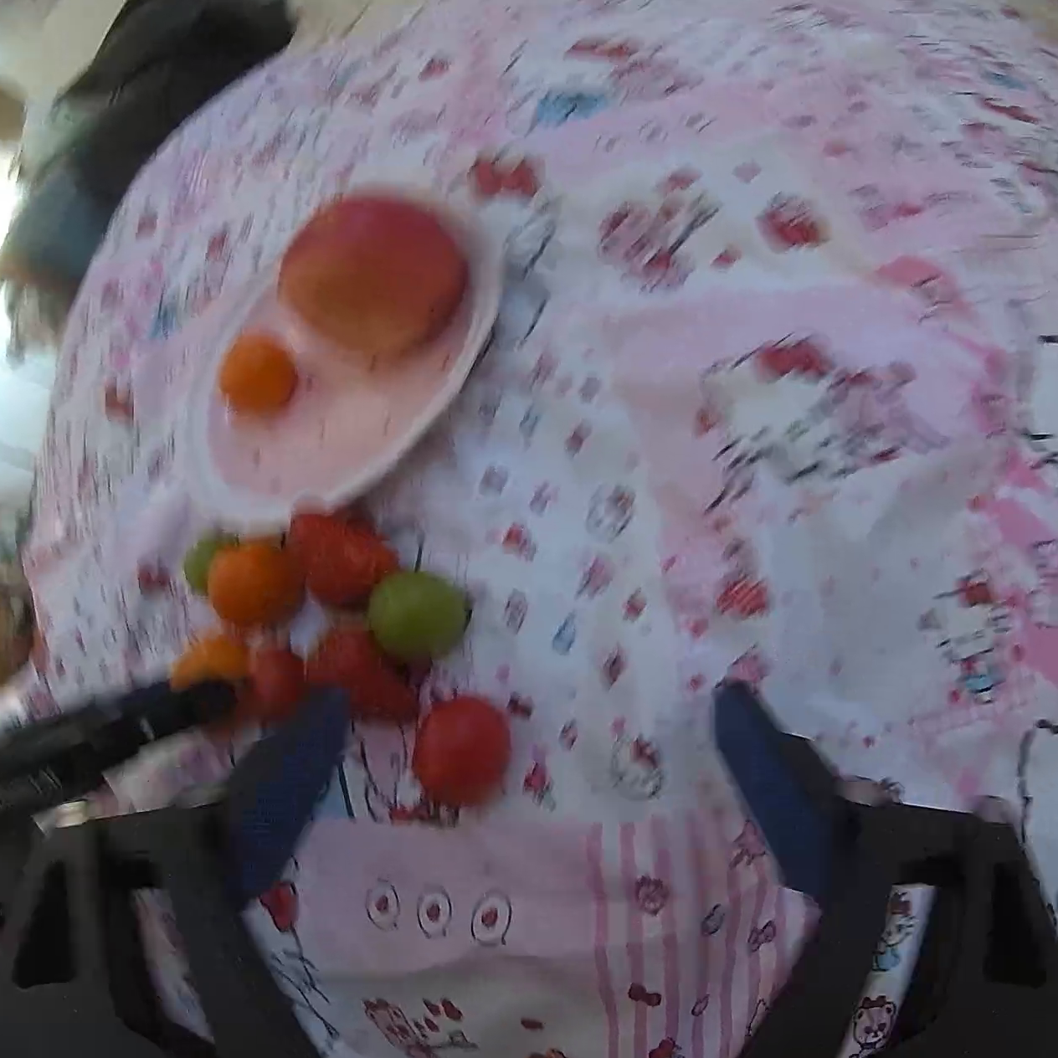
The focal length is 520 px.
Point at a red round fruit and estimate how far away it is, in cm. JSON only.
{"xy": [461, 750], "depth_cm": 14.1}
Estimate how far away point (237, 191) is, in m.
0.326
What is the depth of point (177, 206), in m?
0.341
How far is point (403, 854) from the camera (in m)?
0.152
